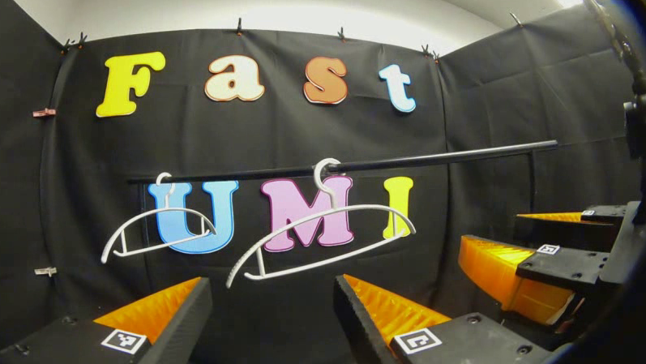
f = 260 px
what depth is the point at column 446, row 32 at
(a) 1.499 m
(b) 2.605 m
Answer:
(a) 1.499 m
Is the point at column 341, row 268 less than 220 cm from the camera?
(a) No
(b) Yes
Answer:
(b) Yes
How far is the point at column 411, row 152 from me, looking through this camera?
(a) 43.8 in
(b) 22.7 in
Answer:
(a) 43.8 in
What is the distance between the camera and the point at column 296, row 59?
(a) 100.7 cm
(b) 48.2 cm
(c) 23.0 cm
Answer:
(a) 100.7 cm
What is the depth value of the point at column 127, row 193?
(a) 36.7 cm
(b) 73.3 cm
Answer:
(b) 73.3 cm
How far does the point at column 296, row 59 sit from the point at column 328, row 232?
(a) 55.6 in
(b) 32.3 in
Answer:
(b) 32.3 in
